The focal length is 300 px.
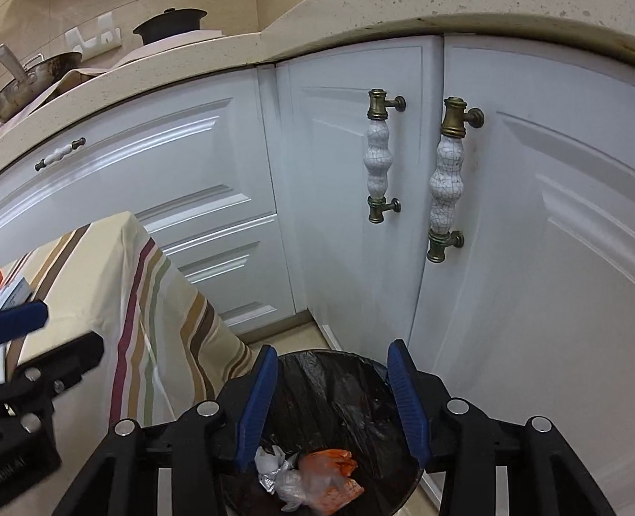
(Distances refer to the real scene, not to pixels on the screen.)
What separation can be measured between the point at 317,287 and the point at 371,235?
34.1 centimetres

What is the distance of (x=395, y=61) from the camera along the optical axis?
0.629 ft

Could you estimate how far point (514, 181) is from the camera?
5.63 inches

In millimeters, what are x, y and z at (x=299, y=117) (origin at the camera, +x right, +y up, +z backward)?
(-31, 229, -441)

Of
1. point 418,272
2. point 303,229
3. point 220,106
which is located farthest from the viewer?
point 303,229

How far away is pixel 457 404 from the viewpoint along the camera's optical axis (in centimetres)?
7.0

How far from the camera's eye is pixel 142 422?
0.605 ft

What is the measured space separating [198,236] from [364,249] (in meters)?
0.38

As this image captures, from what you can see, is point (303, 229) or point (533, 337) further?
point (303, 229)

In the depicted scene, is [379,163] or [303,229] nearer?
[379,163]

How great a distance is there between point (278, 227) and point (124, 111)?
0.41m

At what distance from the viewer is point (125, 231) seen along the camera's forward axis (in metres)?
0.30

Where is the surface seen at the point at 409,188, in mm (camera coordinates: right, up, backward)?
(78, 60, -238)

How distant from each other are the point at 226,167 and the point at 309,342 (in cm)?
54.4

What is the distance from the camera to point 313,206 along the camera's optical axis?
1.675 ft

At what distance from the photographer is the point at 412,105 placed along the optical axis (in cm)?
19.7

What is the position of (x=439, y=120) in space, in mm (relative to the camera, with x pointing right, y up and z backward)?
(86, 101, -184)

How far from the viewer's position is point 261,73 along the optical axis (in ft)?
1.51

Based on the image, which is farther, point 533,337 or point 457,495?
point 533,337

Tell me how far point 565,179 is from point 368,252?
260 millimetres

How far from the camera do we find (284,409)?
393 mm

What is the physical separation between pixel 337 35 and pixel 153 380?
1.203 ft

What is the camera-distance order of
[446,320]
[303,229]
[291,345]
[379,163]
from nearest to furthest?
1. [379,163]
2. [446,320]
3. [303,229]
4. [291,345]
